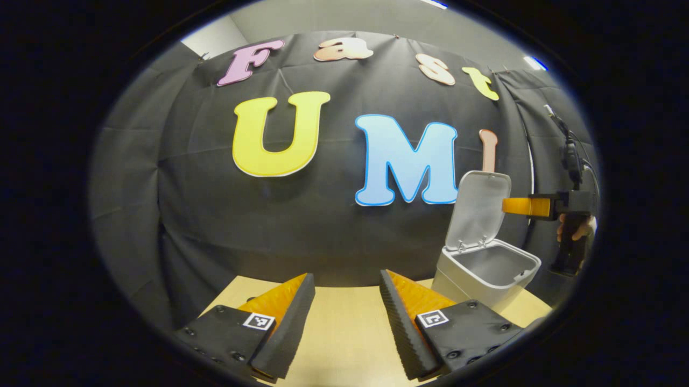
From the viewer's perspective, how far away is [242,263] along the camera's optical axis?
0.540 metres

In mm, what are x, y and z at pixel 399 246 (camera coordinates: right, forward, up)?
(189, 553, -189)

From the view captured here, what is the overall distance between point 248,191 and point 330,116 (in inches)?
15.15

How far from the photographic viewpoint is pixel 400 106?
50.2cm

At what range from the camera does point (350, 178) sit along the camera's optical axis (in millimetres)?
521

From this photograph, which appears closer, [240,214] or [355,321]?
[355,321]

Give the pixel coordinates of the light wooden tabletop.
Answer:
[344,344]

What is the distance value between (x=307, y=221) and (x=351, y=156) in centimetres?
27.0

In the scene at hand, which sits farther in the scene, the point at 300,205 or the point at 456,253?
the point at 300,205

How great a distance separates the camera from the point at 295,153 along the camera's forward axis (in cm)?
49.6

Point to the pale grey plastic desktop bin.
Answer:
[486, 269]

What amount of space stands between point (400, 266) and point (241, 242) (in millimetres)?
593

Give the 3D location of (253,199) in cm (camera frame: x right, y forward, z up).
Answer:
(-29.7, 51.0, -0.4)

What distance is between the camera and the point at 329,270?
55.8cm

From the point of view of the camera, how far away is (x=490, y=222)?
34.4cm

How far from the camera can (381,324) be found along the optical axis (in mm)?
373

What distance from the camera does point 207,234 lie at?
513 mm

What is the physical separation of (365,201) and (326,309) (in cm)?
42.6
